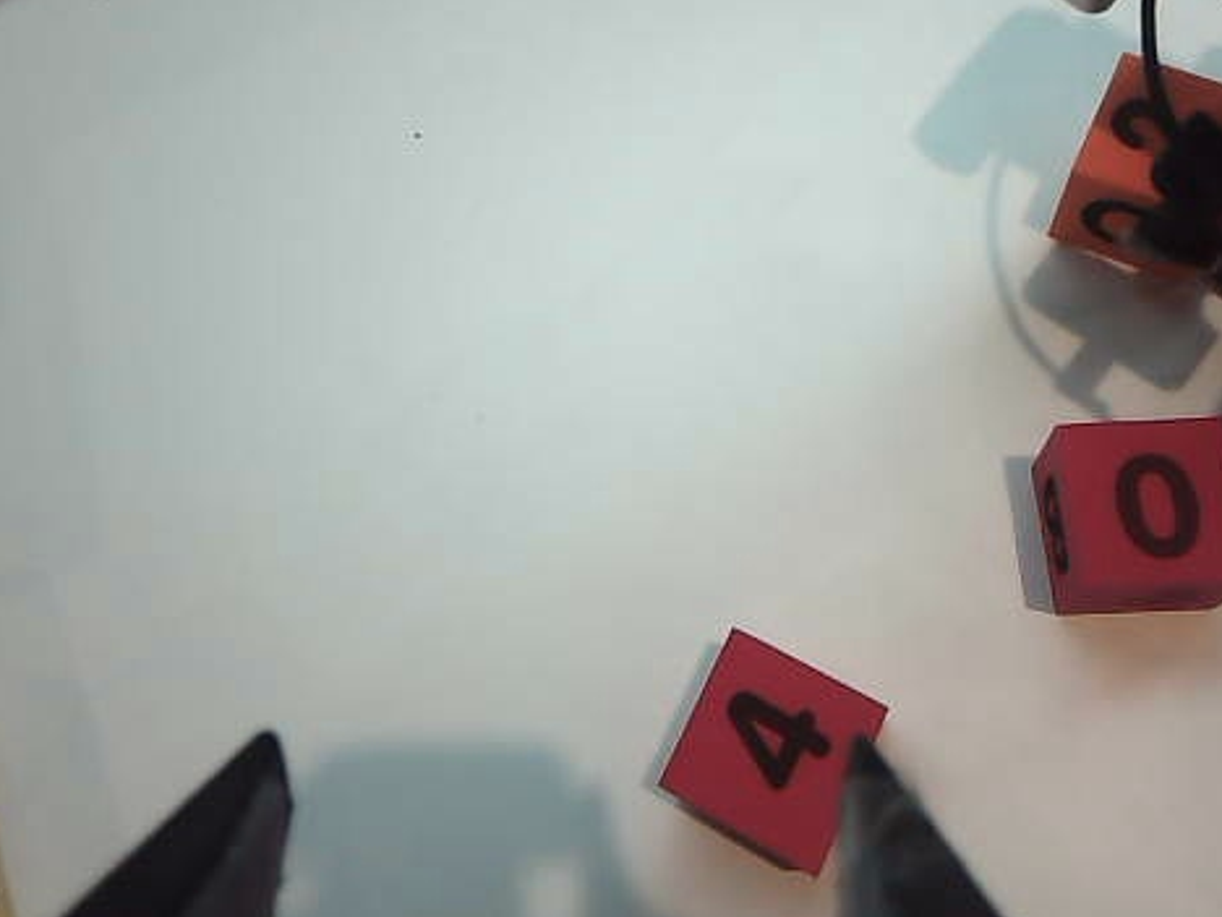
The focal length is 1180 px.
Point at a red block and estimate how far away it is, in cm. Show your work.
Position in the image: (761, 758)
Opposite edges: (733, 834), (814, 670)
Span in pixels = √((814 - 733)² + (834 - 670)²) = 183 px
True span ≈ 5.0 cm
Distance = focal length × true span / span in pixels = 1180 × 5.0 / 183 = 32.2 cm
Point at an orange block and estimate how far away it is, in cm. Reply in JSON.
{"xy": [1108, 186], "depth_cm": 36.5}
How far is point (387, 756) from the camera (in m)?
0.405
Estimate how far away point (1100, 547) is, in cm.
35.2
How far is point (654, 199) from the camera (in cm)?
47.6
